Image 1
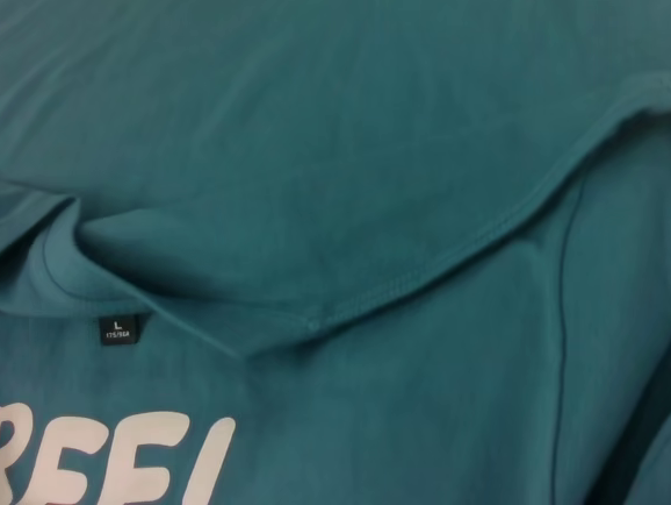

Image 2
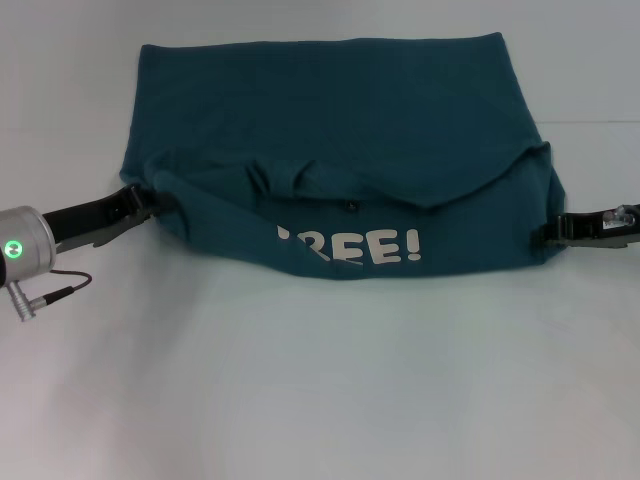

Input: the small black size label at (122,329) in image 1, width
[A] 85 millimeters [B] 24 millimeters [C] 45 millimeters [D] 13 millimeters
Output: [D]
